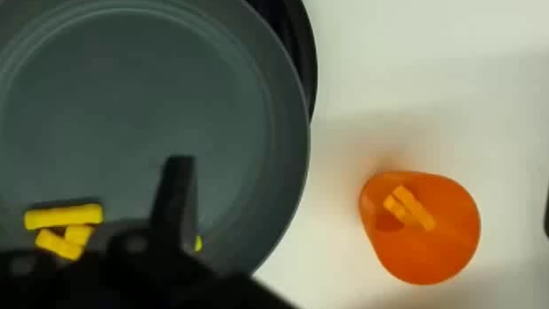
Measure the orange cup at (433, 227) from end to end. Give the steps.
True size ≈ 7.7 cm
Endpoints: (364, 227), (480, 227)
Apparent size = 480 - 364 = 116 px
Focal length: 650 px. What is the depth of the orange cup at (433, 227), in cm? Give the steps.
Depth = focal length * true size / apparent size = 650 * 7.7 / 116 = 43.1 cm
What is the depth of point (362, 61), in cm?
51.2
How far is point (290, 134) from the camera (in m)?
0.470
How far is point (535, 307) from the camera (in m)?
0.551
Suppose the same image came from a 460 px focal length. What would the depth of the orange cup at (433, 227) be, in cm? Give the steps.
Depth = focal length * true size / apparent size = 460 * 7.7 / 116 = 30.5 cm
